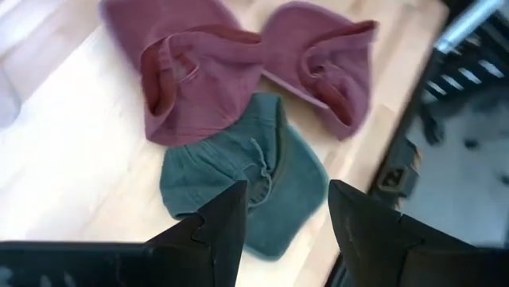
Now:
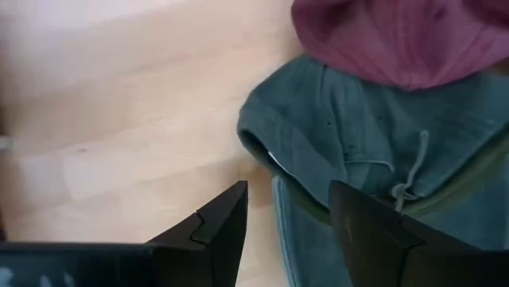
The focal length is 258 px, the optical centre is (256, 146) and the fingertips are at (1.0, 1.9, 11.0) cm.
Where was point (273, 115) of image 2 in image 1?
[180, 190]
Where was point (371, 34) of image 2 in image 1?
[194, 110]
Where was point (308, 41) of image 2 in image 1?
[166, 140]
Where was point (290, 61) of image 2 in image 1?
[165, 156]
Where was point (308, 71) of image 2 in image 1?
[178, 153]
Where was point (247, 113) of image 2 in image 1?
[170, 204]
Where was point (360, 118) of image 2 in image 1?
[221, 155]
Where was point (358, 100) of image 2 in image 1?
[213, 148]
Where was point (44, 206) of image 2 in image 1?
out of view
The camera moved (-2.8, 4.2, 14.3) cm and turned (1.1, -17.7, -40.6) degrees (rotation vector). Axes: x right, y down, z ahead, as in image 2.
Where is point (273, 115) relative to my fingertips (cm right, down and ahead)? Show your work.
Match in image 1: (180, 190)
Lens distortion: small
With the camera's turn undone = (180, 190) rotated by (-1.1, 17.7, 40.6) degrees = (244, 162)
Parallax in y = 162 - 115 = 47 px
Pixels from centre = 162 - 146 = 16 px
Depth = (focal length * move down - pixels from centre * move ahead) / parallax = (258 * 4.2 - 16 * 14.3) / 47 = (1083.6 - 228.8) / 47 = 854.8 / 47 = 18.2 cm
Right of the camera = (x - centre x) * depth / focal length = (273 - 256) * 18.2 / 258 = 1.2 cm
Down from the camera = (y - centre y) * depth / focal length = (115 - 146) * 18.2 / 258 = -2.2 cm
From the fingertips = (right, down, depth) - fingertips = (1.2, -2.2, 18.2) - (1.0, 1.9, 11.0) = (0.2, -4.1, 7.2) cm
Between the fingers? no
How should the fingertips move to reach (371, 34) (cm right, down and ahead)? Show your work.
Match in image 1: (194, 110)
Lens distortion: small
With the camera's turn undone = (194, 110) rotated by (-1.1, 17.7, 40.6) degrees = (305, 111)
Parallax in y = 111 - 34 = 77 px
Pixels from centre = 111 - 146 = -35 px
Depth = (focal length * move down - pixels from centre * move ahead) / parallax = (258 * 4.2 - (-35) * 14.3) / 77 = (1083.6 - (-500.5)) / 77 = 1584.1 / 77 = 20.6 cm
Right of the camera = (x - centre x) * depth / focal length = (371 - 256) * 20.6 / 258 = 9.2 cm
Down from the camera = (y - centre y) * depth / focal length = (34 - 146) * 20.6 / 258 = -8.9 cm
From the fingertips = (right, down, depth) - fingertips = (9.2, -8.9, 20.6) - (1.0, 1.9, 11.0) = (8.2, -10.8, 9.6) cm
Between the fingers? no
